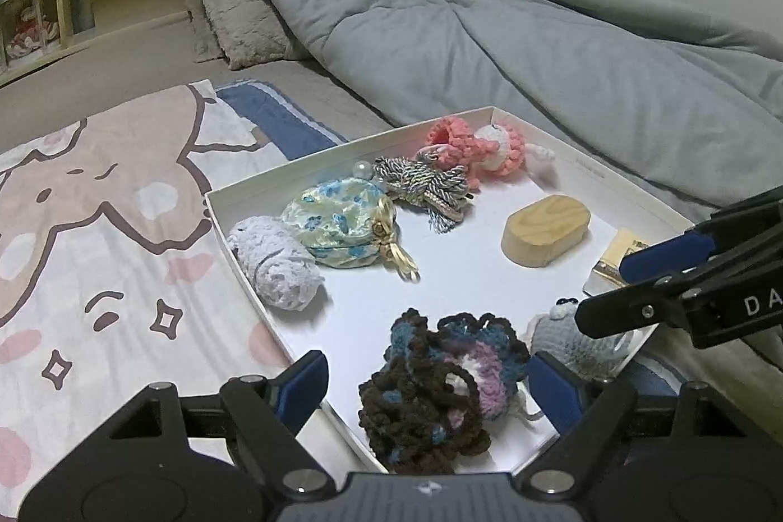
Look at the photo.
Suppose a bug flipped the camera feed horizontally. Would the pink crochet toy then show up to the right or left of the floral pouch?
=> left
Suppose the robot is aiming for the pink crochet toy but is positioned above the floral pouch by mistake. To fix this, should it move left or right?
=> right
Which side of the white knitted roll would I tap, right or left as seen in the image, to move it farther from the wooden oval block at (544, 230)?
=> right
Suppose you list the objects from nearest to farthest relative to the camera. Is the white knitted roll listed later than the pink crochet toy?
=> no
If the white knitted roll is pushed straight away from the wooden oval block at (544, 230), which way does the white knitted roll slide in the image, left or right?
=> left
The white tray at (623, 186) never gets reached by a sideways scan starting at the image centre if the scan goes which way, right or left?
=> left
